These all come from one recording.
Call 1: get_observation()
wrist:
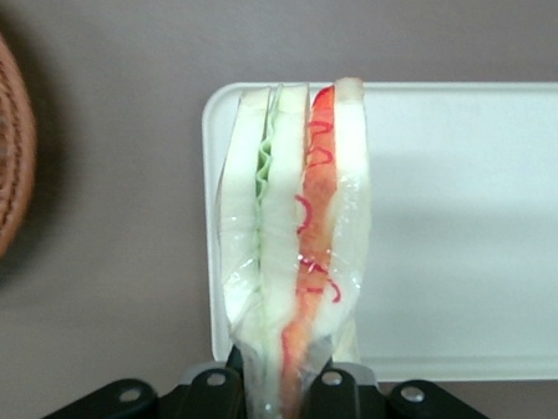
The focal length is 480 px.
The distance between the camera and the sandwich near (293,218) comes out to 14.7 cm.
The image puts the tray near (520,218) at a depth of 40.4 cm.
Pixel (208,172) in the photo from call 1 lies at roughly 41.8 cm from the camera.
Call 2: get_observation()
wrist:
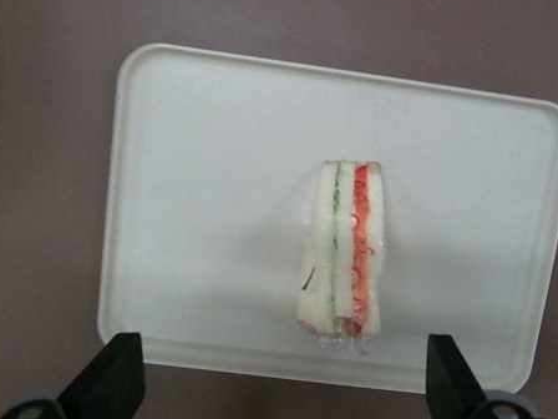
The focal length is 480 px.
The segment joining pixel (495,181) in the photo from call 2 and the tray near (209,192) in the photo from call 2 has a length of 24.1 cm.
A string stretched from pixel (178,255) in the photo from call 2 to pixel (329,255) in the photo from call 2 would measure 12.9 cm.
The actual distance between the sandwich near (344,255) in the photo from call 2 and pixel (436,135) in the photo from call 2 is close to 12.6 cm.
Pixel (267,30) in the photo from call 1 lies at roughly 39.4 cm from the camera.
